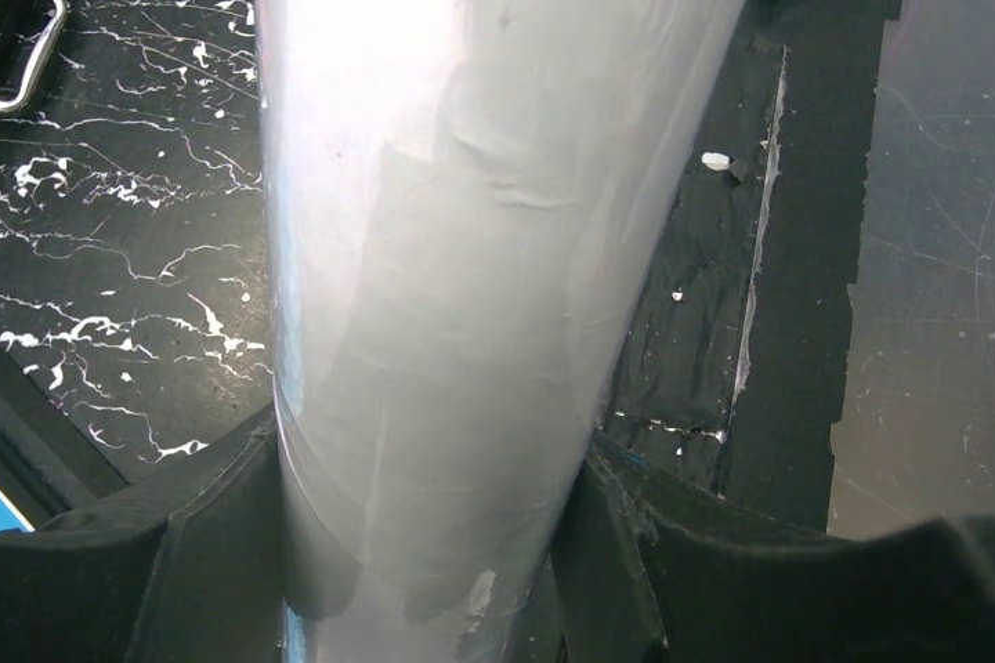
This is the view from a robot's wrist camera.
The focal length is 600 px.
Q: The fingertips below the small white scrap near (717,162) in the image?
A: Yes.
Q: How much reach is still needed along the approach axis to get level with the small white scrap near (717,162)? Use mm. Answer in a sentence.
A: That'd be 237 mm.
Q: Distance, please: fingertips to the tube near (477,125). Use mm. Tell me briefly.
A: My estimate: 95 mm.
